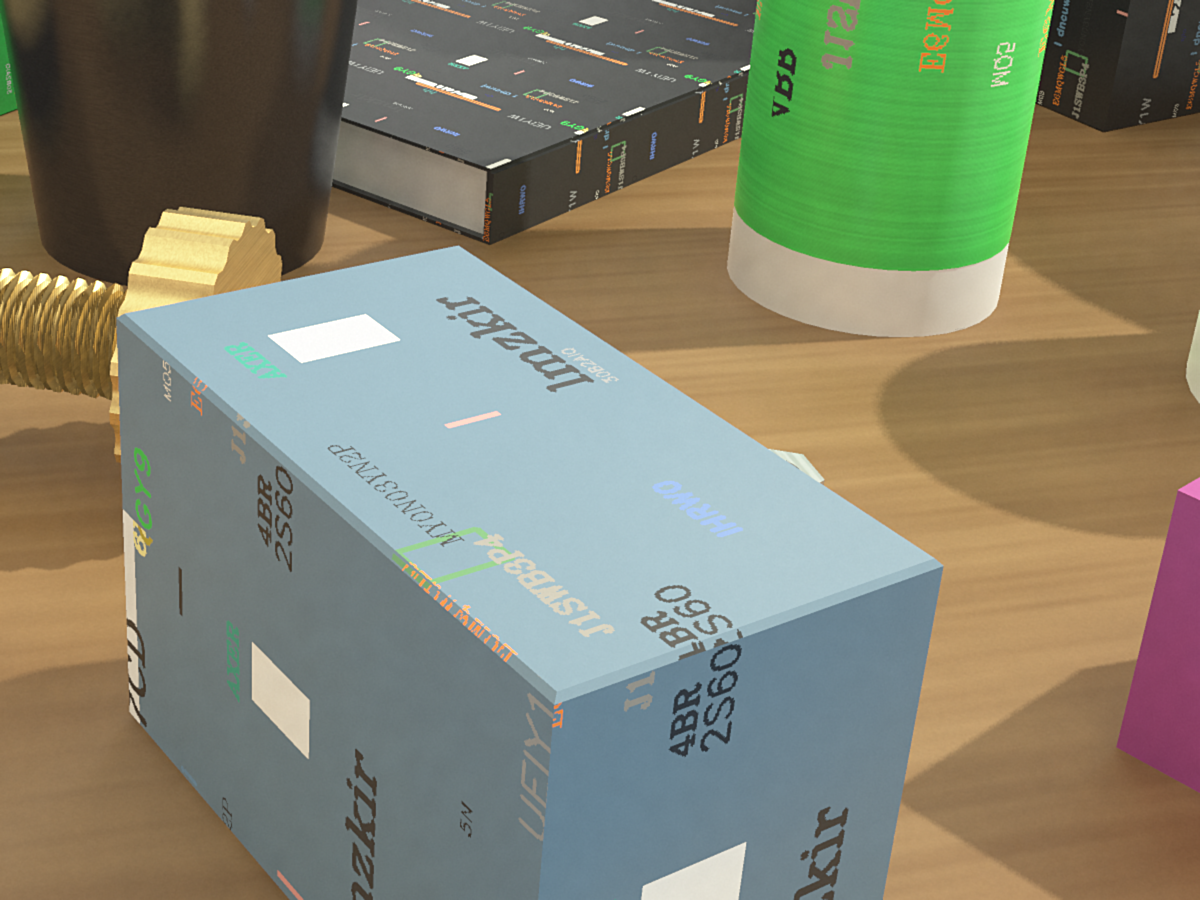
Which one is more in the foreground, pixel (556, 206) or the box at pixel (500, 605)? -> the box at pixel (500, 605)
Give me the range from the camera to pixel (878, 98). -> around 16.2 inches
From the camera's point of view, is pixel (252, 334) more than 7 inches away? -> yes
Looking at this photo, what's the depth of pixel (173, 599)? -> around 10.9 inches
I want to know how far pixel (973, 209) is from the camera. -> around 16.8 inches
